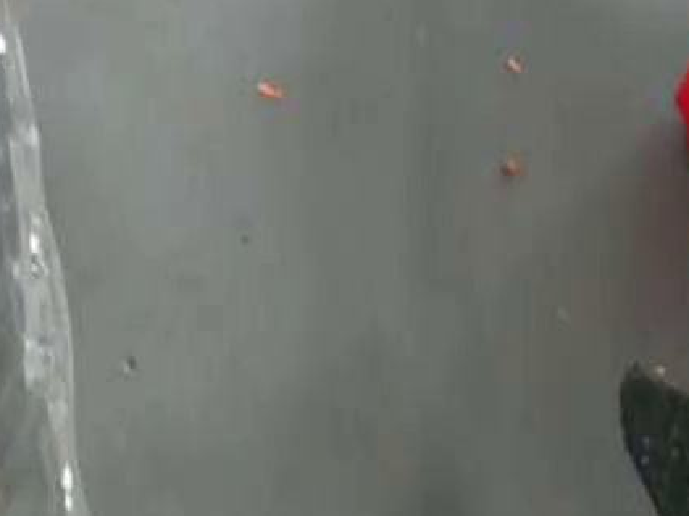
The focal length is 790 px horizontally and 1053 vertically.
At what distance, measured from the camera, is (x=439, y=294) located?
0.213 meters

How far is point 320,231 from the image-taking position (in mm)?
214

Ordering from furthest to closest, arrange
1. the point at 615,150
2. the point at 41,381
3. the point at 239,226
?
the point at 615,150, the point at 239,226, the point at 41,381

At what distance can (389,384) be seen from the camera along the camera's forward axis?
0.191m

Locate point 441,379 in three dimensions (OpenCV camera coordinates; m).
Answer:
(0.023, 0.023, 0.196)

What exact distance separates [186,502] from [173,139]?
0.088 meters

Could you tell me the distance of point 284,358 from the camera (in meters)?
0.187

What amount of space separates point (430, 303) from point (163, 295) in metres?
0.069

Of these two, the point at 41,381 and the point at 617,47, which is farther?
the point at 617,47

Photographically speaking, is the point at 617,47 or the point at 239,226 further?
the point at 617,47

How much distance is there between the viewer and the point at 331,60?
25.9cm

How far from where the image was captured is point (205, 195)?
210mm

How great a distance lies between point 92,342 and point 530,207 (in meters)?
0.132

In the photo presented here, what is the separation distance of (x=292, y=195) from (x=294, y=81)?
40mm

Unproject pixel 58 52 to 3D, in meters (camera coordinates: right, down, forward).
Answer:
(-0.085, -0.046, 0.227)

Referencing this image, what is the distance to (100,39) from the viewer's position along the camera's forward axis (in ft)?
0.770

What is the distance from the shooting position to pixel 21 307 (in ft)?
0.570

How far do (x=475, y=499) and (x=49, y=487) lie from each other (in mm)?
94

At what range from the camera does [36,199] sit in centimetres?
19.3

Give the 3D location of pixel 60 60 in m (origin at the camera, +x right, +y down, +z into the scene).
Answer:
(-0.084, -0.044, 0.225)

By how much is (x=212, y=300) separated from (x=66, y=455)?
0.158 feet

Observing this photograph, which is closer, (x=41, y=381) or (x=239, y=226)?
(x=41, y=381)

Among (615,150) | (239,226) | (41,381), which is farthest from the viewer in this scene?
(615,150)
